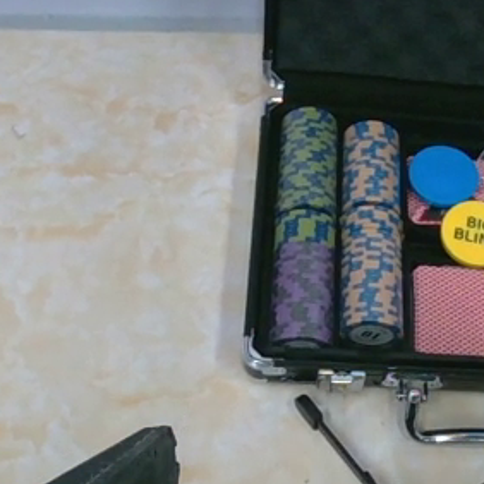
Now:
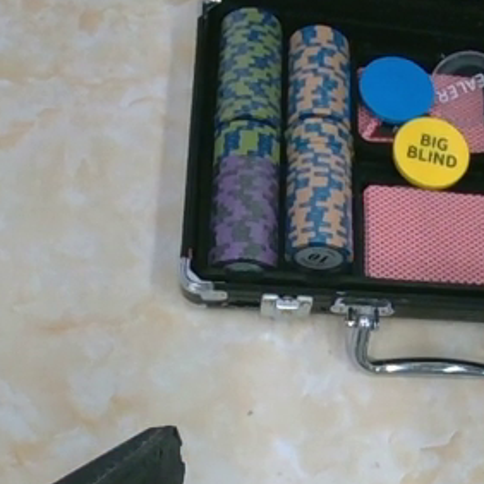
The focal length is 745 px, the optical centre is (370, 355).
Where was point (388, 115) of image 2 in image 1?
[436, 200]
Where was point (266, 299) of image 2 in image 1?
[322, 374]
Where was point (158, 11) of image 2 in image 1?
[225, 110]
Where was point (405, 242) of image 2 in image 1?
[453, 319]
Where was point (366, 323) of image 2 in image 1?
[416, 396]
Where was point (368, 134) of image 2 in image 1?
[417, 218]
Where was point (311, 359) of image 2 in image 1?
[364, 430]
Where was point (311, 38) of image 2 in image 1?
[364, 132]
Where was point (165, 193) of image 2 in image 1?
[230, 275]
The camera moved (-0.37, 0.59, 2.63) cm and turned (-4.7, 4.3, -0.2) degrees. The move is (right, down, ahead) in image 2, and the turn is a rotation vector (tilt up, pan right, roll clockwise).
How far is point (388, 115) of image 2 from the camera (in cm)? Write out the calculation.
Same point in image 1: (436, 200)
Lens distortion: small
With the camera's turn undone = (436, 200) rotated by (4.7, -4.3, 0.2) degrees = (381, 136)
Disparity in y = 136 - 115 = 21 px
Pixels from centre = 136 - 355 = -219 px
Depth = (focal length * move down - pixels from centre * move ahead) / disparity = (745 * 0.59 - (-219) * 2.63) / 21 = (439.55 - (-575.97)) / 21 = 1015.52 / 21 = 48.4 cm
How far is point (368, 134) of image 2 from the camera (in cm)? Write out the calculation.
Same point in image 1: (417, 218)
Lens distortion: small
With the camera's turn undone = (417, 218) rotated by (4.7, -4.3, 0.2) degrees = (362, 154)
Disparity in y = 154 - 134 = 20 px
Pixels from centre = 154 - 355 = -201 px
Depth = (focal length * move down - pixels from centre * move ahead) / disparity = (745 * 0.59 - (-201) * 2.63) / 20 = (439.55 - (-528.63)) / 20 = 968.18 / 20 = 48.4 cm
